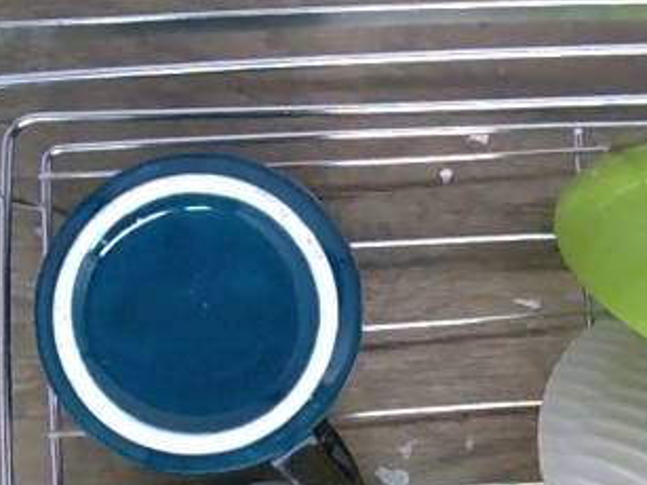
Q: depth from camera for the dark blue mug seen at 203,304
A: About 0.205 m.
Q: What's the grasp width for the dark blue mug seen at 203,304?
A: 0.079 m wide.
